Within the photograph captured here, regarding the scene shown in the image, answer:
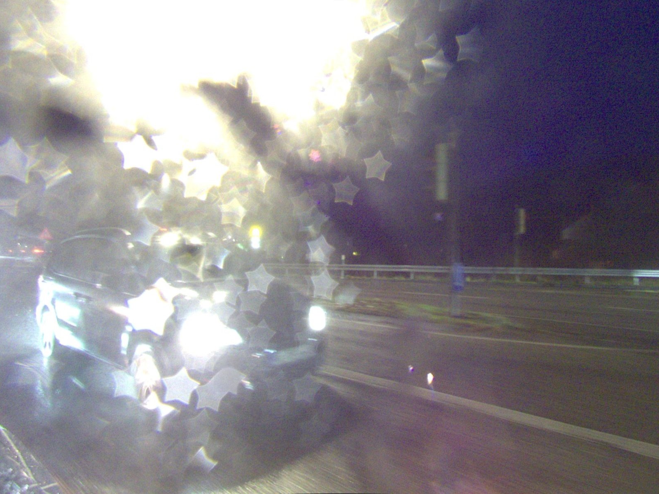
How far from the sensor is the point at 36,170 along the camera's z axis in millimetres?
26788

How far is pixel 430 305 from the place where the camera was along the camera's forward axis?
10.9 metres

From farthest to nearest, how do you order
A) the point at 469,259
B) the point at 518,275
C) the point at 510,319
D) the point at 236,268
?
the point at 469,259 → the point at 518,275 → the point at 510,319 → the point at 236,268

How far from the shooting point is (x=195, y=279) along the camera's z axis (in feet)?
15.4

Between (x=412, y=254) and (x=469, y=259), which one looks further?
(x=469, y=259)

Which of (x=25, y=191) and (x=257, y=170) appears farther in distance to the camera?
(x=25, y=191)

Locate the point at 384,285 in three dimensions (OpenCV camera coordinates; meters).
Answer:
(2.53, 1.69, 18.72)

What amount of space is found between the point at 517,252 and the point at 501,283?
19.8 ft

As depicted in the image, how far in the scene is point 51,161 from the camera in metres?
27.5

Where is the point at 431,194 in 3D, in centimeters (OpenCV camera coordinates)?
(210, -105, 839)

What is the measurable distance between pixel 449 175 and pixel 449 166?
20 centimetres

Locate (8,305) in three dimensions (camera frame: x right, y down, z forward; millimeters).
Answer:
(-8695, 1532, 11416)

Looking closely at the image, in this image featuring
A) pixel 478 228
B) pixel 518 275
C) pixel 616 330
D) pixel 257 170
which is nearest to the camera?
pixel 257 170

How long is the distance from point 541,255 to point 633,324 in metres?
17.3

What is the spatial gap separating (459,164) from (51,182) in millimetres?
28254

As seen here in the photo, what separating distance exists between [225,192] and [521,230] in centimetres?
1396

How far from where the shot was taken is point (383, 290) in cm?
1512

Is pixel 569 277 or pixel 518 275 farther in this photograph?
pixel 569 277

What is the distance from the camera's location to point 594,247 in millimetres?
21580

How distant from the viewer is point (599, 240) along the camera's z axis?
78.1 ft

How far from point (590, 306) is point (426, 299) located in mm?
4216

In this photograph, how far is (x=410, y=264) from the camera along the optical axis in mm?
25803

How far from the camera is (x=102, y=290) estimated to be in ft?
14.5
